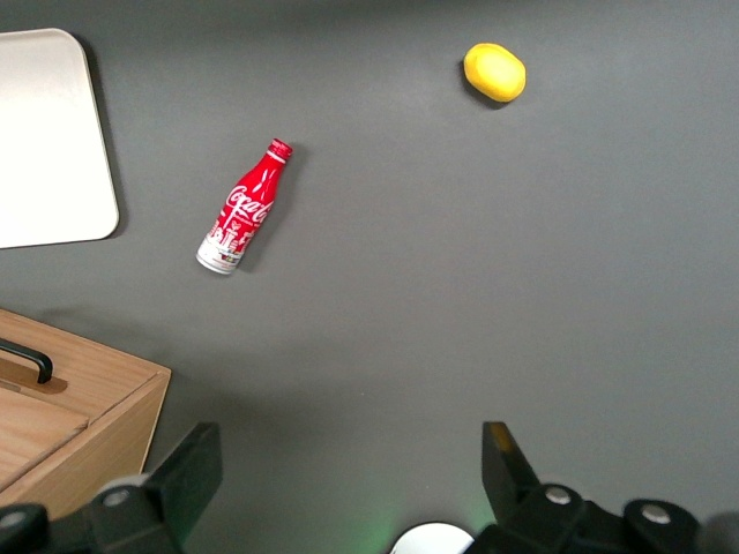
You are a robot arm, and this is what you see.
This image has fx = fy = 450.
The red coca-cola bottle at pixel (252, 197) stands 4 centimeters high.
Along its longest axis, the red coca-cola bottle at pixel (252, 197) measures 19 centimeters.
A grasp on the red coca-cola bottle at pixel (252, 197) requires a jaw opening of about 5 centimeters.
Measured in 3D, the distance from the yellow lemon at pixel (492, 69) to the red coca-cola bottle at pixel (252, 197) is 34 centimeters.
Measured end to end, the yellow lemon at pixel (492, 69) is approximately 8 centimeters.
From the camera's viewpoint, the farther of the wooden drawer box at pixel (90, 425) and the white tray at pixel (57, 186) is the white tray.
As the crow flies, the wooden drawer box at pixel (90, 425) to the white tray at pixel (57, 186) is 33 centimeters.
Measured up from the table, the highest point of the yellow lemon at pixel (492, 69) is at 4 centimeters.
